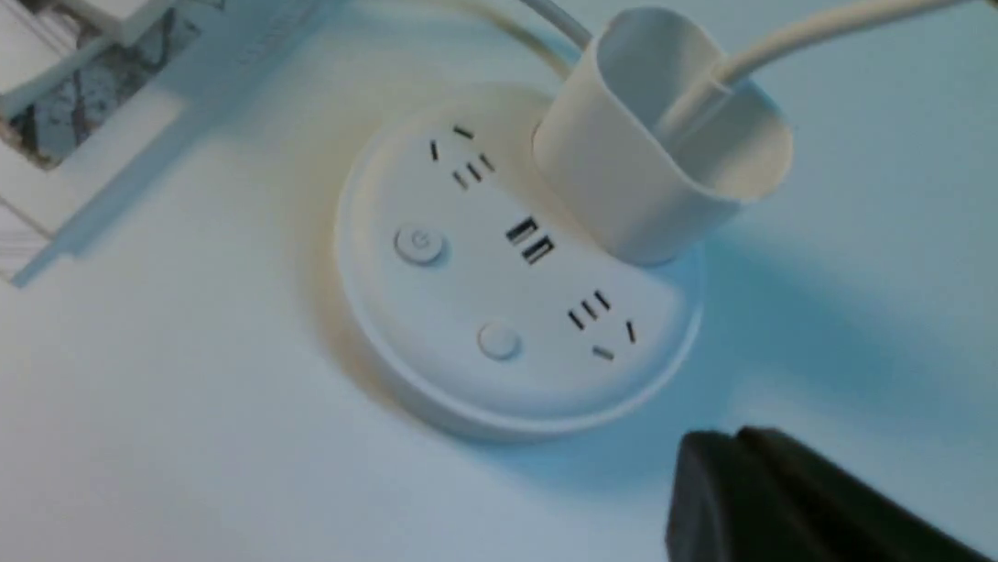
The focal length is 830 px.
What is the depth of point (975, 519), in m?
0.31
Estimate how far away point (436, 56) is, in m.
0.33
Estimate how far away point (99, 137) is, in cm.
29.1
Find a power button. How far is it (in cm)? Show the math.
Location: (417, 239)
Endpoints: (396, 237), (441, 252)
Apparent size = √((441 - 396)² + (252 - 237)²) = 47 px
Real size ≈ 1.5 cm
Distance = focal length · real size / apparent size = 830 · 1.5 / 47 = 26.5 cm
